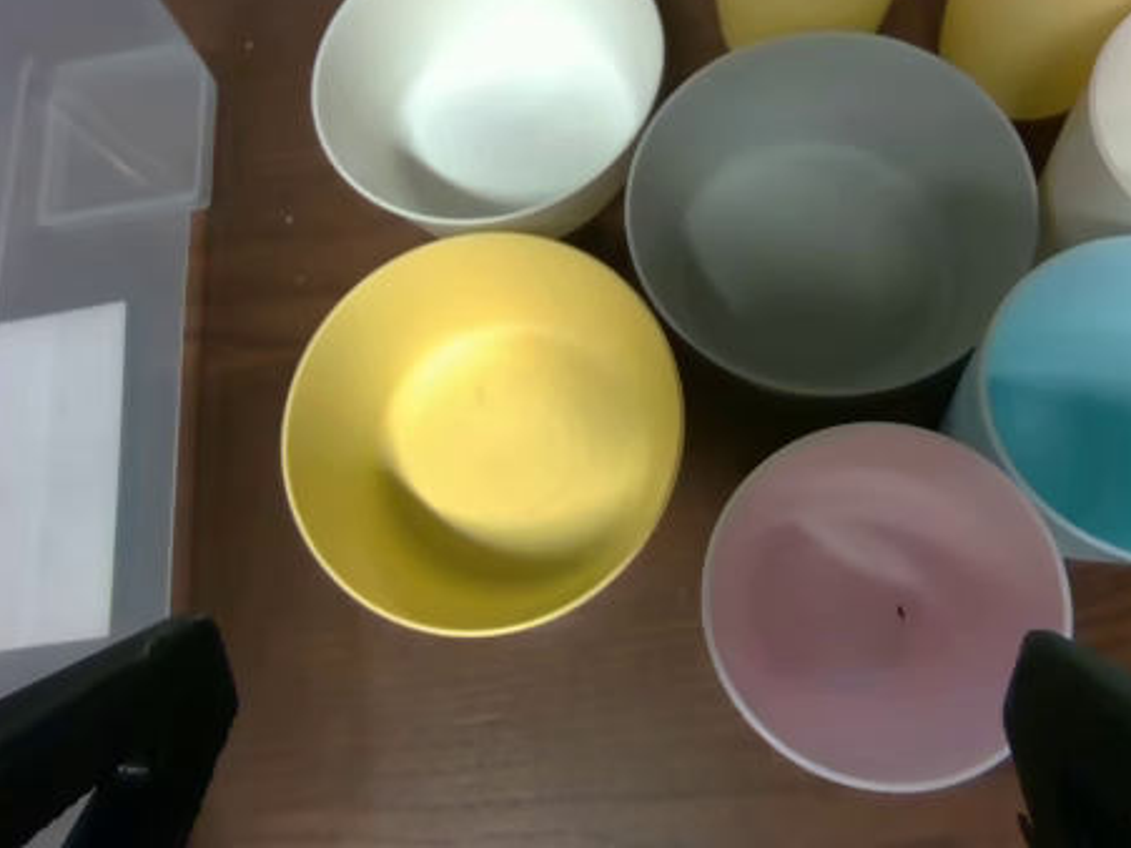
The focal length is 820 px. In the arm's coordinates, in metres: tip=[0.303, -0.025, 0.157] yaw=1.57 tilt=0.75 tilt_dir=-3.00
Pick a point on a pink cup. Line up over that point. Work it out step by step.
Pink cup: pixel (883, 573)
Going straight down, the gripper lands at: (680, 667)
Offset right in the image ≈ 0.063 m
Offset up in the image ≈ 0.028 m
Image right, in the arm's axes = (cos(yaw), sin(yaw)) = (cos(1.57), sin(1.57)) = (0.001, 1.000)
Image up, in the arm's axes = (-sin(yaw), cos(yaw)) = (-1.000, 0.001)
Move = offset right × image right + offset up × image up = 0.063 × (0.001, 1.000) + 0.028 × (-1.000, 0.001) = (-0.028, 0.063) m
Target = tip + move = (0.303, -0.025) + (-0.028, 0.063) = (0.275, 0.038) m
Length of the move = √((-0.028)² + 0.063²) = 0.069 m
Lined up already (within 0.02 m)? 0.069 ≥ 0.02, so no
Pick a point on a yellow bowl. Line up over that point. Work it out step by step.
Yellow bowl: pixel (482, 432)
Going straight down, the gripper lands at: (680, 667)
Offset right in the image ≈ -0.065 m
Offset up in the image ≈ 0.076 m
Image right, in the arm's axes = (cos(yaw), sin(yaw)) = (cos(1.57), sin(1.57)) = (0.001, 1.000)
Image up, in the arm's axes = (-sin(yaw), cos(yaw)) = (-1.000, 0.001)
Move = offset right × image right + offset up × image up = -0.065 × (0.001, 1.000) + 0.076 × (-1.000, 0.001) = (-0.076, -0.065) m
Target = tip + move = (0.303, -0.025) + (-0.076, -0.065) = (0.227, -0.090) m
Length of the move = √((-0.076)² + (-0.065)²) = 0.100 m
Lined up already (within 0.02 m)? 0.100 ≥ 0.02, so no
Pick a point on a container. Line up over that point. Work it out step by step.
Container: pixel (16, 84)
Going straight down, the gripper lands at: (680, 667)
Offset right in the image ≈ -0.250 m
Offset up in the image ≈ 0.213 m
Image right, in the arm's axes = (cos(yaw), sin(yaw)) = (cos(1.57), sin(1.57)) = (0.001, 1.000)
Image up, in the arm's axes = (-sin(yaw), cos(yaw)) = (-1.000, 0.001)
Move = offset right × image right + offset up × image up = -0.250 × (0.001, 1.000) + 0.213 × (-1.000, 0.001) = (-0.213, -0.250) m
Target = tip + move = (0.303, -0.025) + (-0.213, -0.250) = (0.090, -0.275) m
Length of the move = √((-0.213)² + (-0.250)²) = 0.328 m
Lined up already (within 0.02 m)? 0.328 ≥ 0.02, so no
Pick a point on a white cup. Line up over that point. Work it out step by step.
White cup: pixel (490, 66)
Going straight down, the gripper lands at: (680, 667)
Offset right in the image ≈ -0.068 m
Offset up in the image ≈ 0.222 m
Image right, in the arm's axes = (cos(yaw), sin(yaw)) = (cos(1.57), sin(1.57)) = (0.001, 1.000)
Image up, in the arm's axes = (-sin(yaw), cos(yaw)) = (-1.000, 0.001)
Move = offset right × image right + offset up × image up = -0.068 × (0.001, 1.000) + 0.222 × (-1.000, 0.001) = (-0.222, -0.068) m
Target = tip + move = (0.303, -0.025) + (-0.222, -0.068) = (0.081, -0.093) m
Length of the move = √((-0.222)² + (-0.068)²) = 0.232 m
Lined up already (within 0.02 m)? 0.232 ≥ 0.02, so no
